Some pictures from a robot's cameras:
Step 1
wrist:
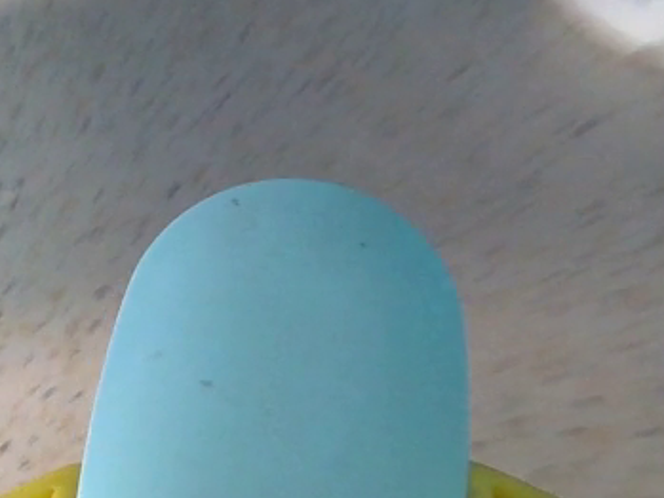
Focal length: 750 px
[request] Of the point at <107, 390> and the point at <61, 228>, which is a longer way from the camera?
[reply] the point at <61, 228>
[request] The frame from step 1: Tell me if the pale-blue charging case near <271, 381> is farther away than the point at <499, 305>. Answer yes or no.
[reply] no
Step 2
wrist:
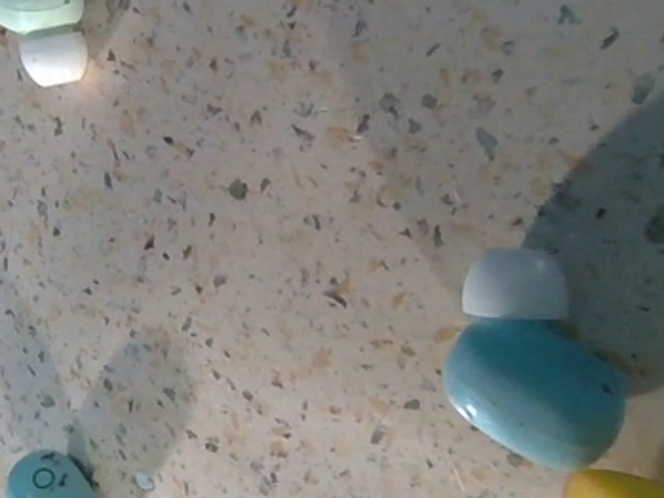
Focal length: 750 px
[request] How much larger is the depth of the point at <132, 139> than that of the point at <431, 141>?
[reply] approximately 1.1 inches
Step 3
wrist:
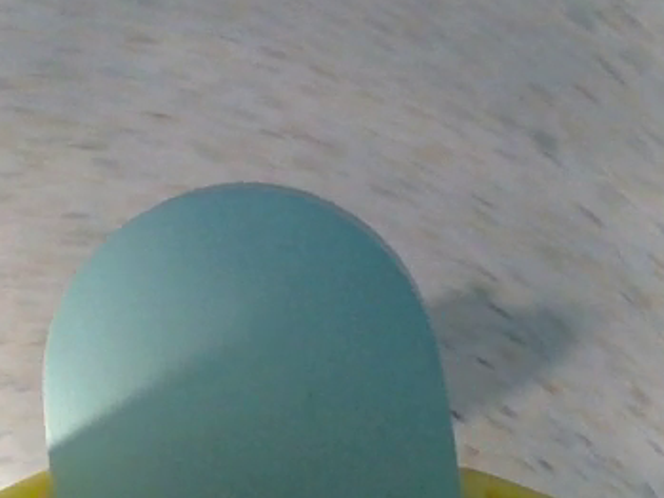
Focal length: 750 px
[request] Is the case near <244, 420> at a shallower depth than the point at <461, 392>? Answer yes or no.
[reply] yes
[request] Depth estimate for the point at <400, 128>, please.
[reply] approximately 7.4 inches
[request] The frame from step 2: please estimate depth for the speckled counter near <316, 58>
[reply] approximately 4.4 inches
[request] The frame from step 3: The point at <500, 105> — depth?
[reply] approximately 7.3 inches
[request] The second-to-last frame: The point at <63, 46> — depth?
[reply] approximately 5.1 inches
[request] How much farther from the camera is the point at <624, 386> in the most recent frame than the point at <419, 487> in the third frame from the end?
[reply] 3.9 inches
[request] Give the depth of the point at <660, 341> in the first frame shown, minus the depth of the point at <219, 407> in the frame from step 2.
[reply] 2.2 inches
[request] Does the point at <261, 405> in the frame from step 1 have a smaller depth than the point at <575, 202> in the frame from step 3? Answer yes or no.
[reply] yes
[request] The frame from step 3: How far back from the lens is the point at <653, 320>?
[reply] approximately 6.9 inches
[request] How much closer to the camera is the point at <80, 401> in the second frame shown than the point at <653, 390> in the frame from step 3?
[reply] 1.0 inches
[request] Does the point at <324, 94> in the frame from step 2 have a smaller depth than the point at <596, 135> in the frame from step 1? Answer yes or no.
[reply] yes
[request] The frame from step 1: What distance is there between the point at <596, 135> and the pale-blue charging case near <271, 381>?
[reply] approximately 6.6 inches
